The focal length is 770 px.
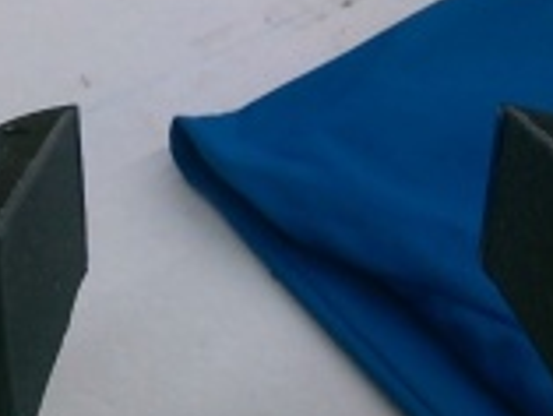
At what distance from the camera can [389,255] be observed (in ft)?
0.618

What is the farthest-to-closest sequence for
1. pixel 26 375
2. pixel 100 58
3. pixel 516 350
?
pixel 100 58, pixel 516 350, pixel 26 375

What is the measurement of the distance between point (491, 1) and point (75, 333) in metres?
0.178

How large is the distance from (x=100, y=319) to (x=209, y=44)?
10.5 cm

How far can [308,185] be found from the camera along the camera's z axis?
201 millimetres

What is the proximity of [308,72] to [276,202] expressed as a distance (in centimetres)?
5.7

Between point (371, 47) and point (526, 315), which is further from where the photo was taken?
point (371, 47)

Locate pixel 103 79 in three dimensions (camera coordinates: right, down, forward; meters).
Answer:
(-0.053, -0.040, 0.231)

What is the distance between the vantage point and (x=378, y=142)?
0.711ft

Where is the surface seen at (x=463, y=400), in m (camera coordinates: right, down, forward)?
(0.040, 0.041, 0.173)

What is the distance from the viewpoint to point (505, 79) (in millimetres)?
235

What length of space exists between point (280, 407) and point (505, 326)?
0.178 feet

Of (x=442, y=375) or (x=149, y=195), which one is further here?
(x=149, y=195)

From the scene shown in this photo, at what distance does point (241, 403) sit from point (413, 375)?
0.039m

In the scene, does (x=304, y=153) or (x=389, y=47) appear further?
(x=389, y=47)

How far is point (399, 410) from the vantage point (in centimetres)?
17.1

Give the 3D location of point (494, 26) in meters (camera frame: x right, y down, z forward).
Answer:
(0.071, -0.060, 0.253)

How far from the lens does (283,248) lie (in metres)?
0.195

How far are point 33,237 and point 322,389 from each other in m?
0.103

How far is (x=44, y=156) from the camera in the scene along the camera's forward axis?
0.296 feet

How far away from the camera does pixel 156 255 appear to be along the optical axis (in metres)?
0.191

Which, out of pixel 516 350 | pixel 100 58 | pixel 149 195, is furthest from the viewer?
pixel 100 58

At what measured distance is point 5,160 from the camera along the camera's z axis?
0.295ft
